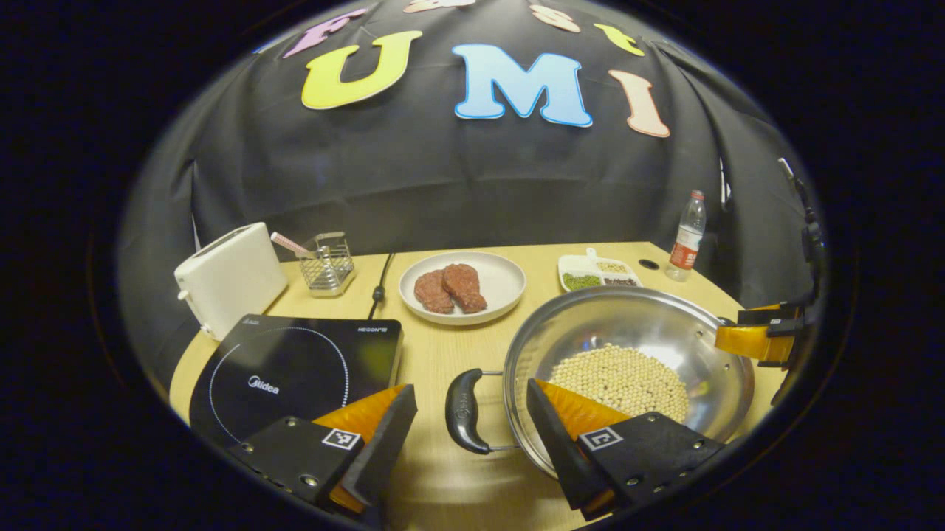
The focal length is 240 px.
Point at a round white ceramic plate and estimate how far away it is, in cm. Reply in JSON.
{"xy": [501, 284], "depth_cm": 41.5}
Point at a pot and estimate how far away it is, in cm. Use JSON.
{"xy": [628, 362], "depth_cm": 21.8}
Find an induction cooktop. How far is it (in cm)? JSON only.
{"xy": [295, 369], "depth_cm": 16.7}
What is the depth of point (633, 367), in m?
0.210
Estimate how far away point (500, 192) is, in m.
0.562
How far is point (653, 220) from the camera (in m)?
0.604
